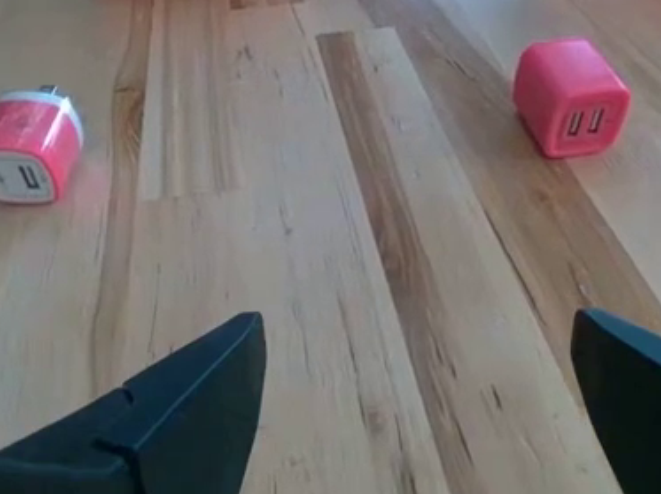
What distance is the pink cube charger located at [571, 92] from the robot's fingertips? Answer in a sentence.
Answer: From the end effector fingertips to the pink cube charger located at [571, 92] it is 147 millimetres.
